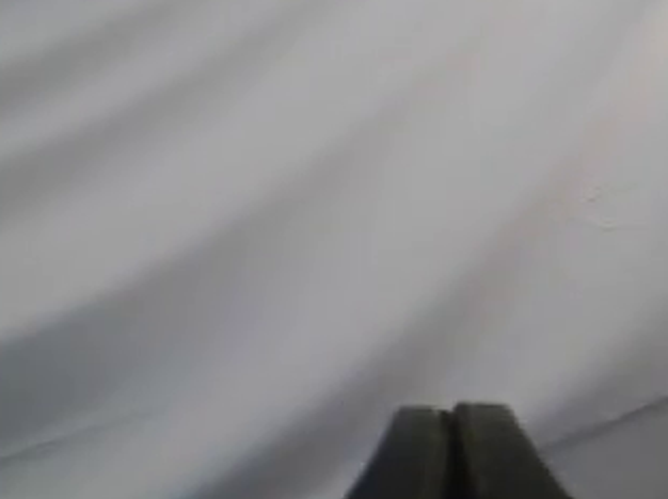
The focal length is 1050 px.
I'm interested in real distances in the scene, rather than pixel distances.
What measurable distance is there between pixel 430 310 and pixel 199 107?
31.4 centimetres

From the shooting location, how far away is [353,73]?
3.507 ft

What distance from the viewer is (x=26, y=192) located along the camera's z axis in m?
1.116

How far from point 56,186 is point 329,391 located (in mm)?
349

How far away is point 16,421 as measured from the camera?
1.139 meters

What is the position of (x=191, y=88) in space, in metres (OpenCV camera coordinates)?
(-0.144, -0.164, 1.090)

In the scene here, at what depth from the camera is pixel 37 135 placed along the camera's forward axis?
3.647 ft

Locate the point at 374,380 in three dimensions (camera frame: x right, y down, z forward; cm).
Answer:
(4.3, 13.7, 109.8)

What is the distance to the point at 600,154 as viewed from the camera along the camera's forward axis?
1049 millimetres

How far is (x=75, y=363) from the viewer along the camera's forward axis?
1125 millimetres

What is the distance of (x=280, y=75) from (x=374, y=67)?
0.315 ft

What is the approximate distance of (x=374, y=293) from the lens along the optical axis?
1087mm

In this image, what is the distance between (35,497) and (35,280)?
0.757ft

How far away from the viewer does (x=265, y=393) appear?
111.0 cm

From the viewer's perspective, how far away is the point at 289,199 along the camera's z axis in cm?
108.5

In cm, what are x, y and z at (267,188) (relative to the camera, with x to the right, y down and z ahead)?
(-6.7, -6.2, 108.6)

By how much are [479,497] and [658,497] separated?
1079 millimetres

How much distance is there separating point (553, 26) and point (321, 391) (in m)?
0.445
